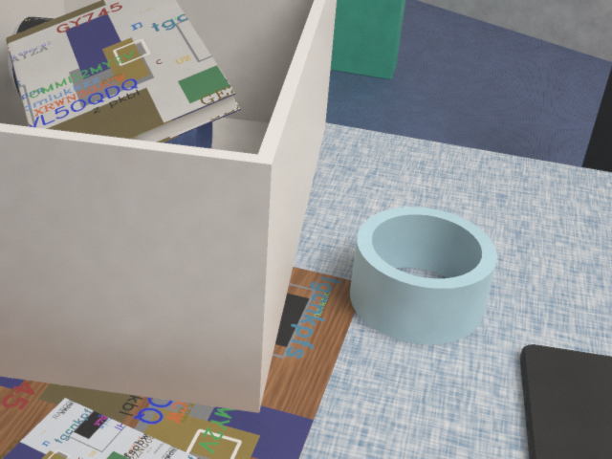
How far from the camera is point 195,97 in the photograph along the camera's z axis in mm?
487

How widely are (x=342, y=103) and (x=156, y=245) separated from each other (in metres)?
2.37

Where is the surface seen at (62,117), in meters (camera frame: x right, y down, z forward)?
(-0.152, -0.070, 0.502)

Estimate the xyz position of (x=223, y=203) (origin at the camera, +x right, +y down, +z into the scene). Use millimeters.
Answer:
(-41, -13, 399)

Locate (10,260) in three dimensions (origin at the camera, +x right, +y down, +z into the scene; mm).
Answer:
(-161, 17, 437)

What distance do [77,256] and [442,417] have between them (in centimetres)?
23.5

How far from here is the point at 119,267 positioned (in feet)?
1.41

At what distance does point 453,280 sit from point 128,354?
8.26 inches

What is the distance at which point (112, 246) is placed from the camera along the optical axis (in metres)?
0.42

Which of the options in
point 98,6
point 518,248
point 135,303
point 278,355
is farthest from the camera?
point 518,248

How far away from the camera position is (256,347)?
0.45 meters

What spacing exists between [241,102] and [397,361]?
0.35 m

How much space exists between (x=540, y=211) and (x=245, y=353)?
0.35 meters

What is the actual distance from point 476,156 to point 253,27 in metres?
0.24

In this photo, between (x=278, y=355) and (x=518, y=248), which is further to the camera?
(x=518, y=248)

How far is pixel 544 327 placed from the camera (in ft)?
1.85

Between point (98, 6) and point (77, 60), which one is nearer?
point (77, 60)

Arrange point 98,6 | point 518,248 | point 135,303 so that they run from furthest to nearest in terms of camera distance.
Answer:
point 518,248, point 98,6, point 135,303

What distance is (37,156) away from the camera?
39.8cm

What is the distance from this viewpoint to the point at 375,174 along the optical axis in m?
0.73

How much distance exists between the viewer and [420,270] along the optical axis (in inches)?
24.05

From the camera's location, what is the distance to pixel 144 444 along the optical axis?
42.5 cm
